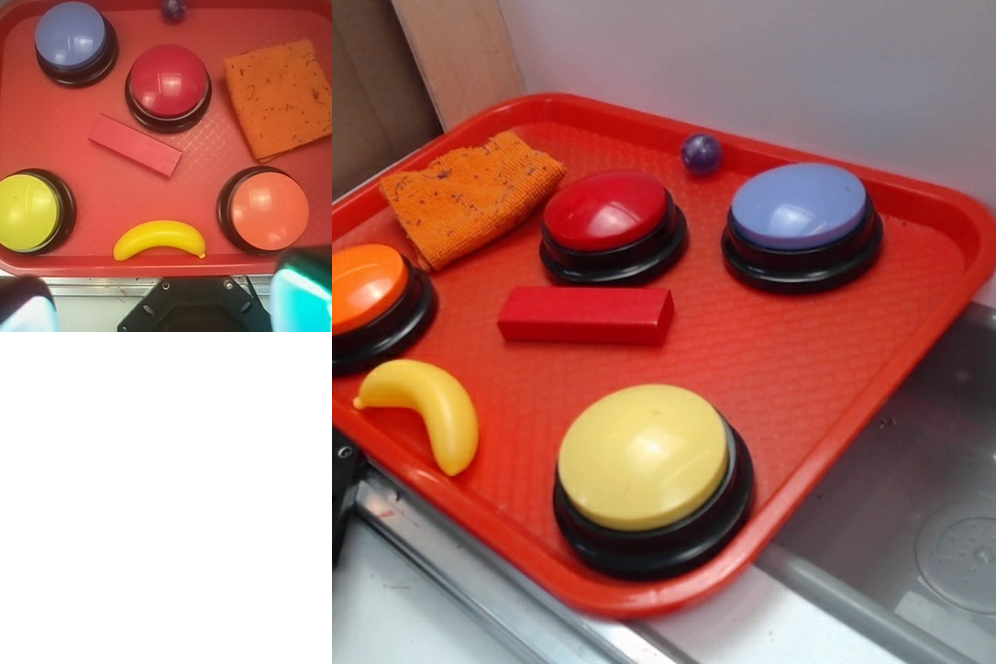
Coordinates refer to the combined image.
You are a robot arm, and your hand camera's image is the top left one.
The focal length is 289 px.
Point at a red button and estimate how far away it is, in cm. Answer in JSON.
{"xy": [167, 85], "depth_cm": 27.0}
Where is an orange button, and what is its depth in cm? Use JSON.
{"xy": [267, 210], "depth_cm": 26.4}
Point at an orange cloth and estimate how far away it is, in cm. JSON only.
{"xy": [286, 96], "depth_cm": 28.6}
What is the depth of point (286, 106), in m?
0.284
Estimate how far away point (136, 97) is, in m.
0.281
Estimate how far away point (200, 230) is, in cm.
29.5
